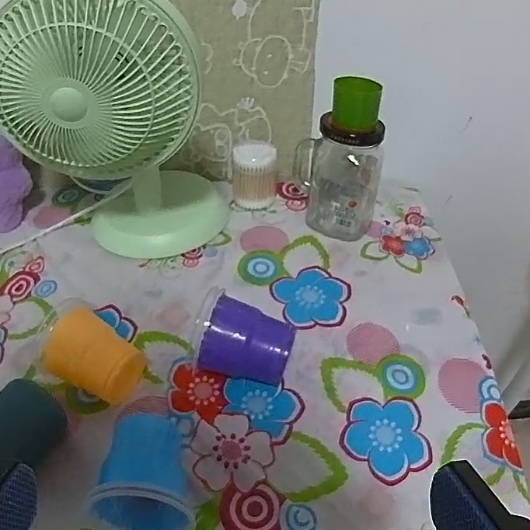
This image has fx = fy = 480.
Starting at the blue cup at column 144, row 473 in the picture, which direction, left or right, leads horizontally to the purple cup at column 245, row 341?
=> right
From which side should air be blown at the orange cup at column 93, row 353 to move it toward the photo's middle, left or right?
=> left
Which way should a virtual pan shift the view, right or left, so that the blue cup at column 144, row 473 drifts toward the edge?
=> right
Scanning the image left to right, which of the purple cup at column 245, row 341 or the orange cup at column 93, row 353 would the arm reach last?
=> the purple cup
